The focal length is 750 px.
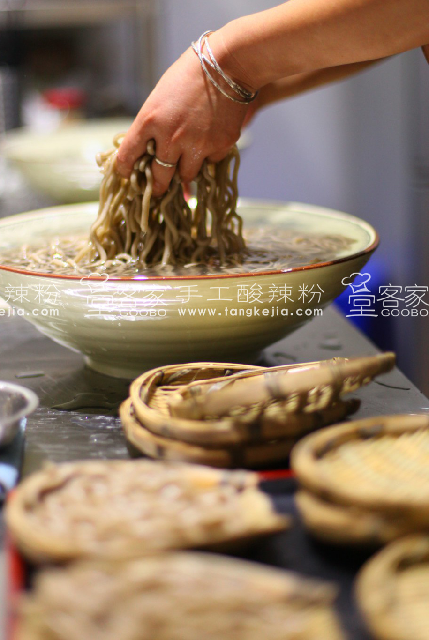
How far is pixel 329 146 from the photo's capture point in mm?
4194

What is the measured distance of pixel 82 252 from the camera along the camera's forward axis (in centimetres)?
104

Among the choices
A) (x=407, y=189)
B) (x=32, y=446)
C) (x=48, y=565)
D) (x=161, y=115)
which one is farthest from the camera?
(x=407, y=189)

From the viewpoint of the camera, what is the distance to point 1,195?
2311 millimetres

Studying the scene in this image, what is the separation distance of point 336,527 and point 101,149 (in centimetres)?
197

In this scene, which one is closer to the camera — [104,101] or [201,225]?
[201,225]

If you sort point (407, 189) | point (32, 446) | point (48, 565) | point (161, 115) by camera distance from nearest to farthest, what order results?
point (48, 565)
point (32, 446)
point (161, 115)
point (407, 189)

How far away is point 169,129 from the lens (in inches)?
36.3

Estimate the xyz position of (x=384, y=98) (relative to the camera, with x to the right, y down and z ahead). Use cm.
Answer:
(89, -116, 391)

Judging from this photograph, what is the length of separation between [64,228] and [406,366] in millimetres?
2823

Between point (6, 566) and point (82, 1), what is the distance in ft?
12.7

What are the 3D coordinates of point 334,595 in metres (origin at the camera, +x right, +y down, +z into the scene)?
(0.07, 0.17, 0.46)

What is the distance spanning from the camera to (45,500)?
1.73 ft

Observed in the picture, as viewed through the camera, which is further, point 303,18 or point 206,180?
point 206,180

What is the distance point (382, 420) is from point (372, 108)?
3.68 meters

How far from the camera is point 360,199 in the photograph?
13.8 ft

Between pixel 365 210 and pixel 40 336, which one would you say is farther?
pixel 365 210

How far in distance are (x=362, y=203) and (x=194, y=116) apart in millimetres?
3401

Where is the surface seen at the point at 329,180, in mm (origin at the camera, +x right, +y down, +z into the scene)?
(651, -795, 4246)

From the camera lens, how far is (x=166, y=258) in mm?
1020

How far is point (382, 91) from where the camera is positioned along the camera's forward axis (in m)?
3.91

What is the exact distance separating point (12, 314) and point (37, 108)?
3.05 m

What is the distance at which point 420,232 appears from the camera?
358cm
